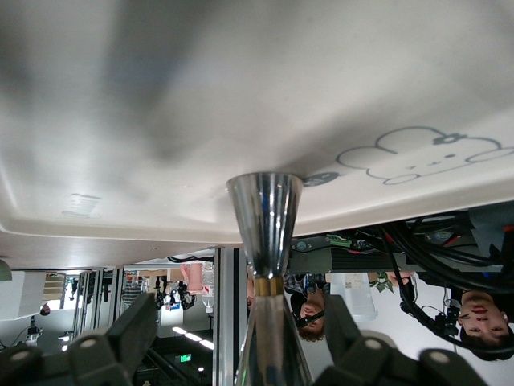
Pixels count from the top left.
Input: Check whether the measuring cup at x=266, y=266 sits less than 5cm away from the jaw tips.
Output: Yes.
